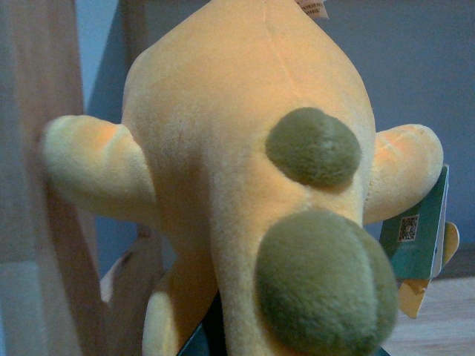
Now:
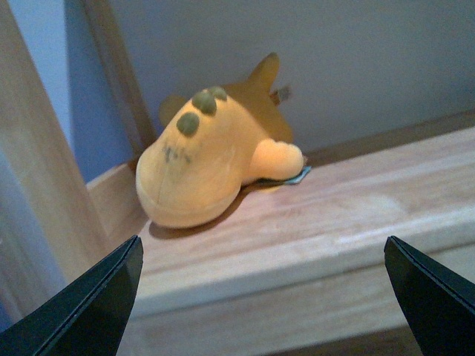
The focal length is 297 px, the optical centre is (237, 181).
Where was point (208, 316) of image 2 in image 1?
out of view
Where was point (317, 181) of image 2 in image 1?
hidden
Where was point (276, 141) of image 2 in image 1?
hidden
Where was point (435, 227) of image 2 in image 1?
out of view
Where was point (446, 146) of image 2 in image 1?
[464, 294]
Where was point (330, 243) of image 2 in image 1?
out of view
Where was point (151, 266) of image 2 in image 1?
out of view
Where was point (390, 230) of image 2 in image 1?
out of view
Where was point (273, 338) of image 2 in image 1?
out of view
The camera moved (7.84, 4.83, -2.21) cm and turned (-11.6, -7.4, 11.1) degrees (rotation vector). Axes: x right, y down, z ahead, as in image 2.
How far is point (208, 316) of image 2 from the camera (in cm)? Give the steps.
In image 1: out of view, so can't triangulate
Depth ≈ 20.8 cm
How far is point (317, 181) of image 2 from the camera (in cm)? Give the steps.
In image 1: hidden, so can't triangulate
Depth ≈ 33.0 cm
